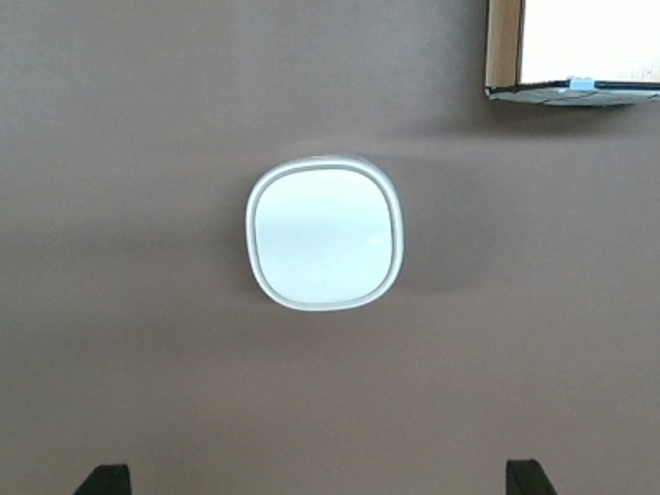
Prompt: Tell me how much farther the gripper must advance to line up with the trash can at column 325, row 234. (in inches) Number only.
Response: 15.3

